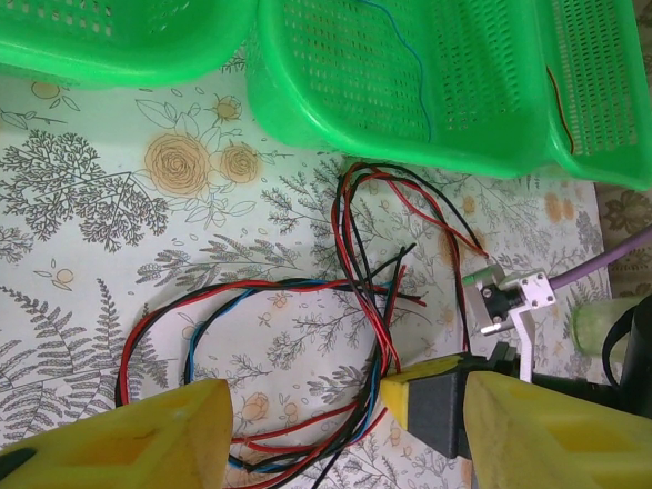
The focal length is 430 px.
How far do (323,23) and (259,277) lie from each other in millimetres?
217

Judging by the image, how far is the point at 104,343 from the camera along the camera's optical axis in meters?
0.24

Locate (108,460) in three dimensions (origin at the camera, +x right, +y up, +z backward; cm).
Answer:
(-3.6, -3.6, -7.3)

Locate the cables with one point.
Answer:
(379, 332)

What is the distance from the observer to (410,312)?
14.54 inches

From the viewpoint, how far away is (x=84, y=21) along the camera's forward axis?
0.25m

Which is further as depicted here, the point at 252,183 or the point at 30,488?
the point at 252,183

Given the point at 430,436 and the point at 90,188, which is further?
the point at 430,436

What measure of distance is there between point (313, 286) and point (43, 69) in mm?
203

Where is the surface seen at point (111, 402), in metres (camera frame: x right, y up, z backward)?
(-0.114, -0.084, -0.234)

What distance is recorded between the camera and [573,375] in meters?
0.51

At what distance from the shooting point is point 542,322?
0.49 m

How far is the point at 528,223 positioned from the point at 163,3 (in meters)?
0.43

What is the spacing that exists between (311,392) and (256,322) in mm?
65

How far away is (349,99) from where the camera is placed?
1.175 ft

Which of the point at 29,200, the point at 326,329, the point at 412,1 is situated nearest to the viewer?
the point at 29,200

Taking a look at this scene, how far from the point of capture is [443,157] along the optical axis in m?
0.27

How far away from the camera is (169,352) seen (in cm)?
25.4
